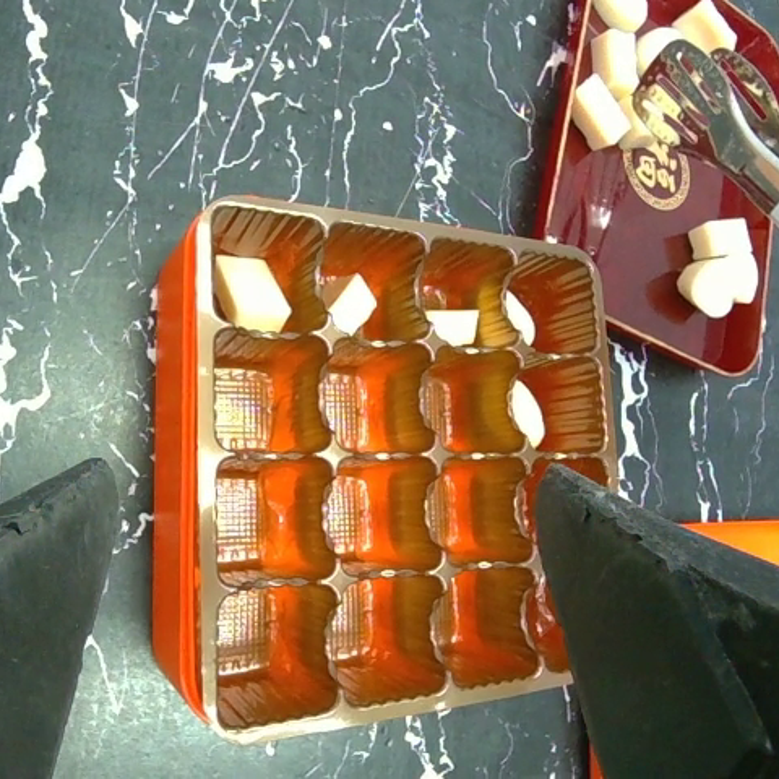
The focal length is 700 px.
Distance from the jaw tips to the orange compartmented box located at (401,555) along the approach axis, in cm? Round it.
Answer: 5
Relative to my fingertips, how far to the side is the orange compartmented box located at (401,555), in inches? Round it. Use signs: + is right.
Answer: 1
